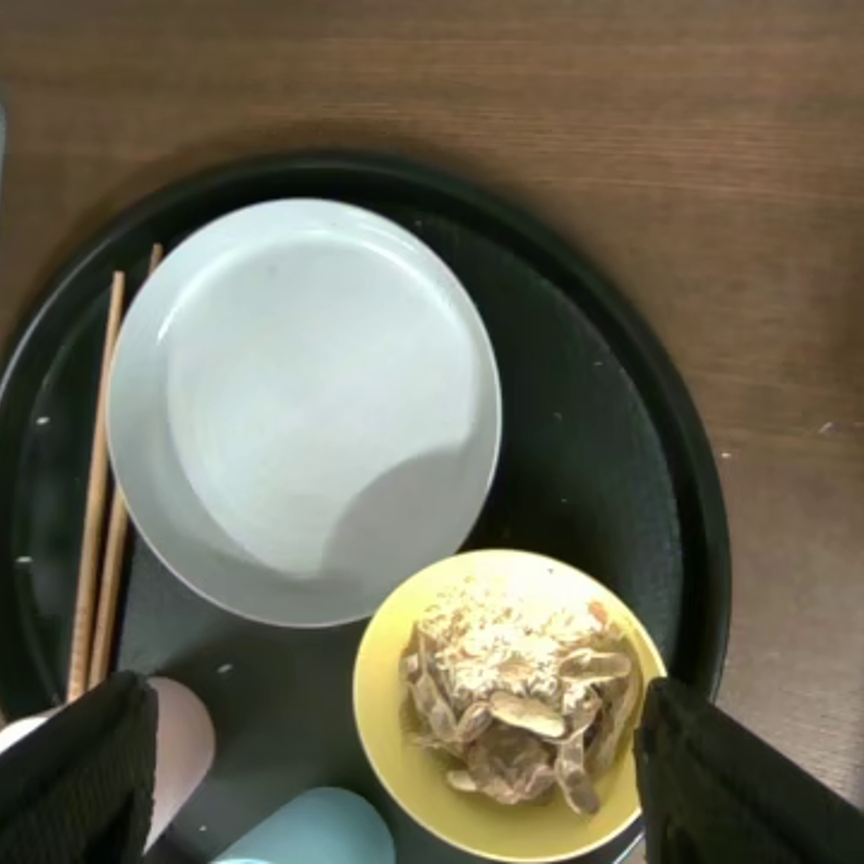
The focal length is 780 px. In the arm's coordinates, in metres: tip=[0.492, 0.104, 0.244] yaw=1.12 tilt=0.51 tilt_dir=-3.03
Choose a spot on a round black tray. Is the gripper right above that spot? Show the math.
Round black tray: pixel (603, 495)
Going straight down, the gripper lands at: (560, 512)
Error right in the image: about 0.018 m
Error up in the image: about 0.007 m
Image right, in the arm's axes = (cos(yaw), sin(yaw)) = (cos(1.12), sin(1.12)) = (0.436, 0.900)
Image up, in the arm's axes = (-sin(yaw), cos(yaw)) = (-0.900, 0.436)
Move = error right * image right + error up * image up = 0.018 * (0.436, 0.900) + 0.007 * (-0.900, 0.436) = (0.002, 0.019) m
Target = tip + move = (0.492, 0.104) + (0.002, 0.019) = (0.494, 0.123) m
Distance to move = sqrt(0.002^2 + 0.019^2) = 0.019 m
Lined up (within 0.02 m)? 0.019 < 0.02, so yes
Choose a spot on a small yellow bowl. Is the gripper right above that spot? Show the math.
Small yellow bowl: pixel (534, 831)
Going straight down, the gripper lands at: (560, 512)
Error right in the image: about -0.006 m
Error up in the image: about -0.118 m
Image right, in the arm's axes = (cos(yaw), sin(yaw)) = (cos(1.12), sin(1.12)) = (0.436, 0.900)
Image up, in the arm's axes = (-sin(yaw), cos(yaw)) = (-0.900, 0.436)
Move = error right * image right + error up * image up = -0.006 * (0.436, 0.900) + (-0.118) * (-0.900, 0.436) = (0.104, -0.057) m
Target = tip + move = (0.492, 0.104) + (0.104, -0.057) = (0.596, 0.047) m
Distance to move = sqrt(0.104^2 + (-0.057)^2) = 0.119 m
Lined up (within 0.02 m)? 0.119 >= 0.02, so no
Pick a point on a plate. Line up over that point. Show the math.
Plate: pixel (306, 392)
Going straight down, the gripper lands at: (560, 512)
Error right in the image: about -0.114 m
Error up in the image: about 0.052 m
Image right, in the arm's axes = (cos(yaw), sin(yaw)) = (cos(1.12), sin(1.12)) = (0.436, 0.900)
Image up, in the arm's axes = (-sin(yaw), cos(yaw)) = (-0.900, 0.436)
Move = error right * image right + error up * image up = -0.114 * (0.436, 0.900) + 0.052 * (-0.900, 0.436) = (-0.097, -0.080) m
Target = tip + move = (0.492, 0.104) + (-0.097, -0.080) = (0.395, 0.024) m
Distance to move = sqrt((-0.097)^2 + (-0.080)^2) = 0.126 m
Lined up already (within 0.02 m)? 0.126 >= 0.02, so no
